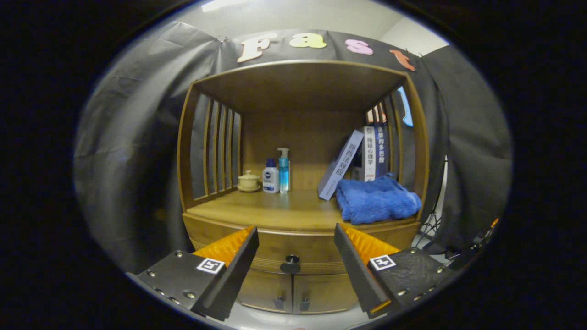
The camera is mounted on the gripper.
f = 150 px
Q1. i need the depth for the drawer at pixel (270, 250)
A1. 25.1cm.

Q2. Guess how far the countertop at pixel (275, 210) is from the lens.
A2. 35.4cm.

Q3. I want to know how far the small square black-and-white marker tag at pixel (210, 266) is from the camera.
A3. 6.0cm.

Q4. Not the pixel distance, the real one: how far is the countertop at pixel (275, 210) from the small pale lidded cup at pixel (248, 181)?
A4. 21.3cm.

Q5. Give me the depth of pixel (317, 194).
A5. 50.9cm.

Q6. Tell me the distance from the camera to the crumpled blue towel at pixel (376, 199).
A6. 25.0cm.

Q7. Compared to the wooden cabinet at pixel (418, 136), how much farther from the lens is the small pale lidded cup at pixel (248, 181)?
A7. 28.7cm.

